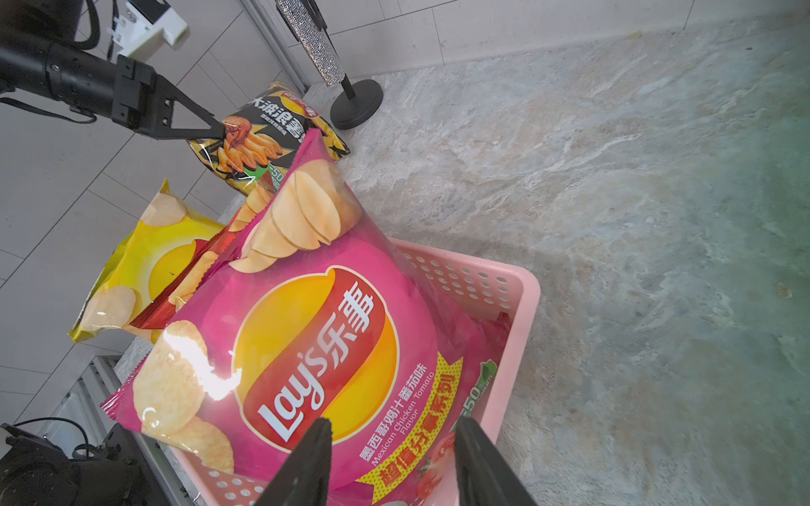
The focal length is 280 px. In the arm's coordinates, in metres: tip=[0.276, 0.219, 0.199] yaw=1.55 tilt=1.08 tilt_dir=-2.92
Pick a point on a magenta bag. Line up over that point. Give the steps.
Magenta bag: pixel (307, 333)
Spot straight below the gripper: (486, 448)
Error right in the picture ≈ -0.064 m
Error up in the picture ≈ 0.046 m
Picture right, in the arm's axes = (cos(yaw), sin(yaw)) = (cos(1.55), sin(1.55)) = (0.021, 1.000)
Picture up, in the arm's axes = (-sin(yaw), cos(yaw)) = (-1.000, 0.021)
Move = error right × picture right + error up × picture up = -0.064 × (0.021, 1.000) + 0.046 × (-1.000, 0.021) = (-0.047, -0.063) m
New position = tip + move = (0.276, 0.219) + (-0.047, -0.063) = (0.229, 0.156) m
Distance to move = √((-0.047)² + (-0.063)²) = 0.079 m
Lined up to begin with (within 0.02 m)? 0.079 ≥ 0.02, so no
